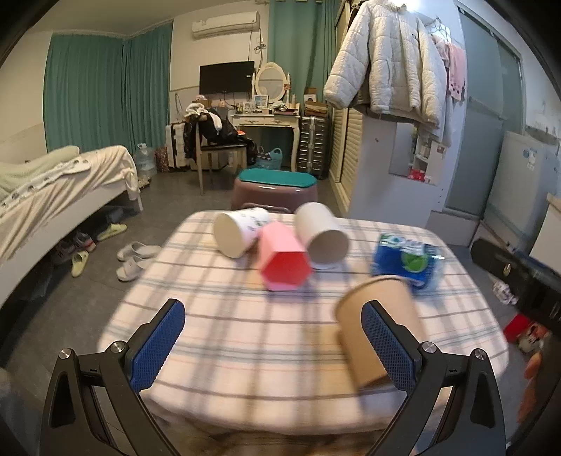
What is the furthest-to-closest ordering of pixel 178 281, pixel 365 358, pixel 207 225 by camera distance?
pixel 207 225, pixel 178 281, pixel 365 358

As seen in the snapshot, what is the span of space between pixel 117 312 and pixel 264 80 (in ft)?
9.032

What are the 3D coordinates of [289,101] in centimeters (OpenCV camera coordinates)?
(20.0, -165.3, 218.9)

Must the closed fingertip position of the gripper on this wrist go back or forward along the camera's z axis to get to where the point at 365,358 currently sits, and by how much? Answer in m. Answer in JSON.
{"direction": "forward", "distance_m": 0.019}

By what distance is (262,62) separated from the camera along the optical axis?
1.992 meters

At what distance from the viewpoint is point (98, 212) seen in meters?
1.436

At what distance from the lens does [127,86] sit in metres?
2.216

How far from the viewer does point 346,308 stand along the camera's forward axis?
7.45 inches

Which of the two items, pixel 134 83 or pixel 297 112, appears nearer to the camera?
pixel 297 112

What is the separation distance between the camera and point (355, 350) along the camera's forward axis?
16.3 cm

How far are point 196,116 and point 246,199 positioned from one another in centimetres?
119.9

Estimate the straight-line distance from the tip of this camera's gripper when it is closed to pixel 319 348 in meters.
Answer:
0.125

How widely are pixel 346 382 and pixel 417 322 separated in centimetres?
9.1

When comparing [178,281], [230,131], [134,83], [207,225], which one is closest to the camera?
[178,281]

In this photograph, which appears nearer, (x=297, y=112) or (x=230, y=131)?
(x=230, y=131)

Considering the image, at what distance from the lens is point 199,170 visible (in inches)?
68.44

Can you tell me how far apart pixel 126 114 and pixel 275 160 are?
2.805 meters

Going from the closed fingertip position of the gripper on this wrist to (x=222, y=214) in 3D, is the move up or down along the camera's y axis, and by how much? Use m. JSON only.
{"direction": "up", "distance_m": 0.074}

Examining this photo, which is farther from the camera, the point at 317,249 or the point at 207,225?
the point at 207,225

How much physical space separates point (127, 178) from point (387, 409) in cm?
181.5

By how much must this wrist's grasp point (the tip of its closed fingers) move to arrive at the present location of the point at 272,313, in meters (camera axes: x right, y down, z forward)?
(0.001, 0.054, 0.120)

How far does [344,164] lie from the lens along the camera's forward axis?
1.863 m

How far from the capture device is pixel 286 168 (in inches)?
97.39

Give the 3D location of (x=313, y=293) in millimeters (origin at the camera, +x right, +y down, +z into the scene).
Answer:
(55, 71, 279)

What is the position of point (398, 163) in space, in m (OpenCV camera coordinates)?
(0.844, -0.511, 1.197)

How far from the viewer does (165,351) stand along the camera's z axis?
0.080m

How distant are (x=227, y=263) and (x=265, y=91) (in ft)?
8.517
